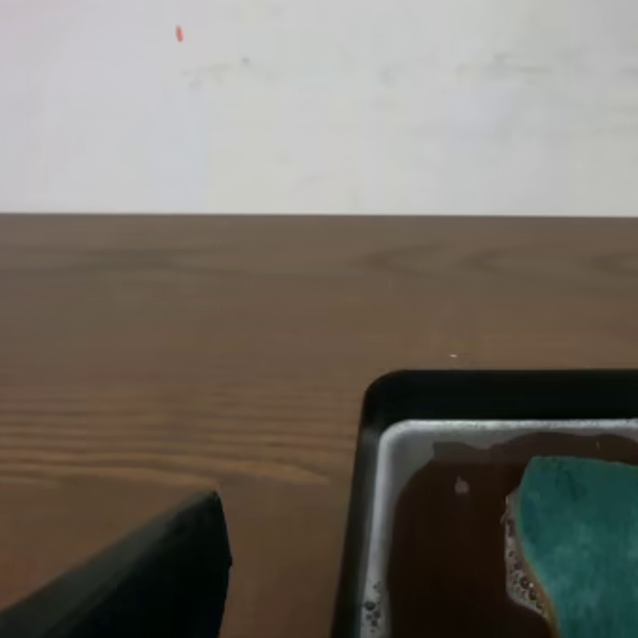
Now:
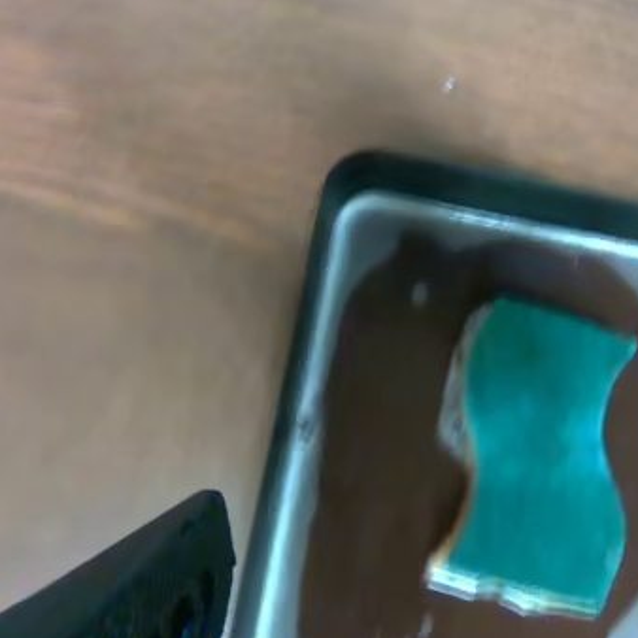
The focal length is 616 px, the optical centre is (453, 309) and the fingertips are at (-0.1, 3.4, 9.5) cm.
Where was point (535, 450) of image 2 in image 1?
[607, 574]
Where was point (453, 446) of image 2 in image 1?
[527, 603]
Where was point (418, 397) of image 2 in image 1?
[480, 568]
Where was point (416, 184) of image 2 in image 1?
[442, 405]
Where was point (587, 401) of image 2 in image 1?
out of view
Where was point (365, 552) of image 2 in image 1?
out of view
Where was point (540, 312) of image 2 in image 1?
[571, 458]
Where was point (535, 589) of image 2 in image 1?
out of view
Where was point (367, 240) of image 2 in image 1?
[407, 454]
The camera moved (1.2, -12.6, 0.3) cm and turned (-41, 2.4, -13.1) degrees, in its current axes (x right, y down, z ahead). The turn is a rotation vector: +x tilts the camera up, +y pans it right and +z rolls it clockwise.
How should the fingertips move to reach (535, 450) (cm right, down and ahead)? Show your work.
In image 1: (607, 574)
Lens distortion: small
Corrected for the turn = (607, 574) rotated by (41, -2.4, 13.1) degrees = (562, 140)
Shift in y = 140 − 450 = -310 px
Pixels from centre = 140 − 309 = -169 px
Depth = (focal length × move down − pixels from centre × move ahead) / shift = (616 × (-12.6) − (-169) × 0.3) / (-310) = (-7761.6 − (-50.7)) / (-310) = -7710.9 / (-310) = 24.9 cm
Right of the camera = (x − centre x) × depth / focal length = (535 − 453) × 24.9 / 616 = 3.3 cm
Down from the camera = (y − centre y) × depth / focal length = (450 − 309) × 24.9 / 616 = 5.7 cm
From the fingertips = (right, down, depth) − fingertips = (3.3, 5.7, 24.9) − (-0.1, 3.4, 9.5) = (3.4, 2.3, 15.4) cm
Between the fingers? no
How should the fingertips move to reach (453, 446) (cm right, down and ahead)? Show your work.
In image 1: (527, 603)
Lens distortion: small
Corrected for the turn = (527, 603) rotated by (41, -2.4, 13.1) degrees = (482, 147)
Shift in y = 147 − 446 = -299 px
Pixels from centre = 147 − 309 = -162 px
Depth = (focal length × move down − pixels from centre × move ahead) / shift = (616 × (-12.6) − (-162) × 0.3) / (-299) = (-7761.6 − (-48.6)) / (-299) = -7713 / (-299) = 25.8 cm
Right of the camera = (x − centre x) × depth / focal length = (453 − 453) × 25.8 / 616 = 0.0 cm
Down from the camera = (y − centre y) × depth / focal length = (446 − 309) × 25.8 / 616 = 5.7 cm
From the fingertips = (right, down, depth) − fingertips = (0.0, 5.7, 25.8) − (-0.1, 3.4, 9.5) = (0.1, 2.3, 16.3) cm
Between the fingers? no
